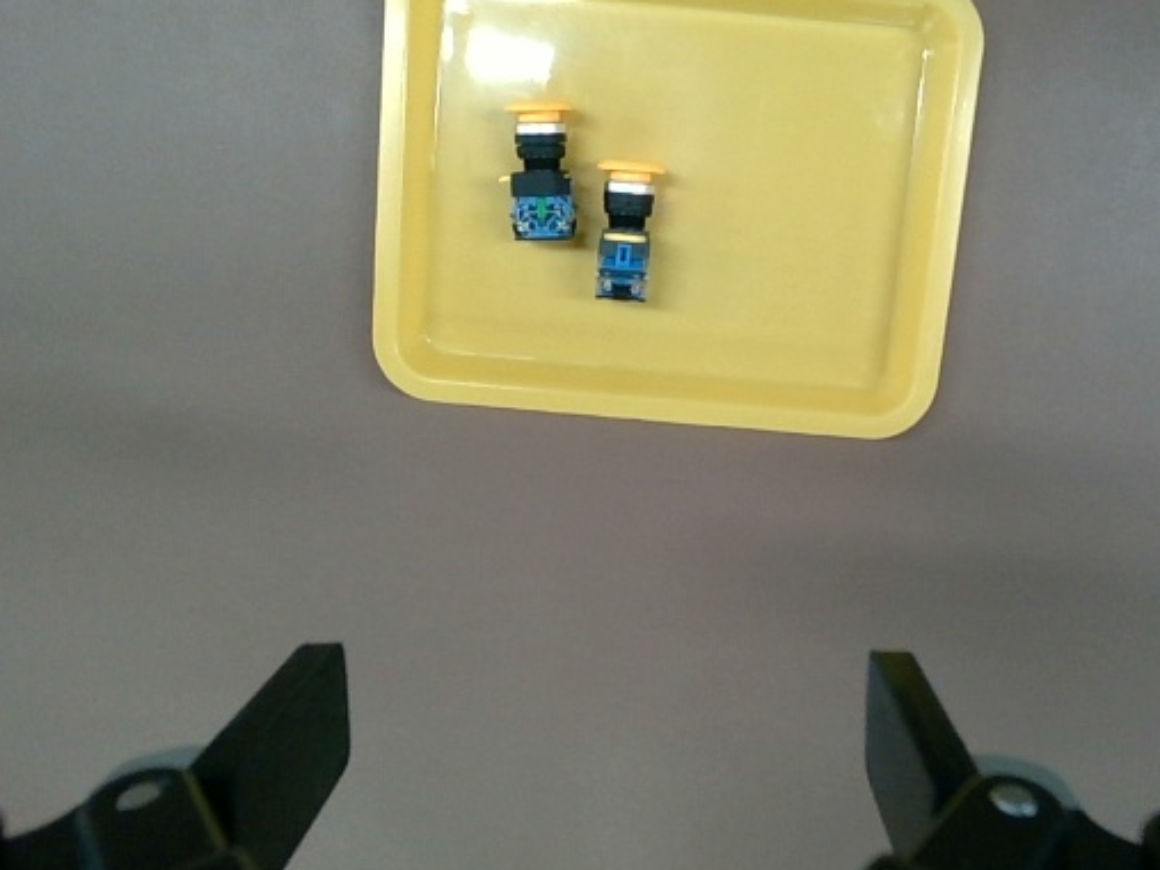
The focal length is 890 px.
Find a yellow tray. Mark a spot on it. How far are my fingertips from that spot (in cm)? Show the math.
Where the fingertips would meet: pixel (615, 669), depth: about 16.4 cm
Yellow tray: pixel (797, 92), depth: about 52.3 cm
Forward = object depth - fingertip depth = 52.3 - 16.4 = 35.9 cm
Right of the fingertips: about 8.4 cm
Down from the fingertips: about -21.0 cm
Total distance = sqrt(forward^2 + right^2 + down^2) = sqrt(35.9^2 + 8.4^2 + (-21.0)^2) = 42.4 cm
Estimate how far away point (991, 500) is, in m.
0.56
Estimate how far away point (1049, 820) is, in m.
0.10
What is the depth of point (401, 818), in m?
0.59
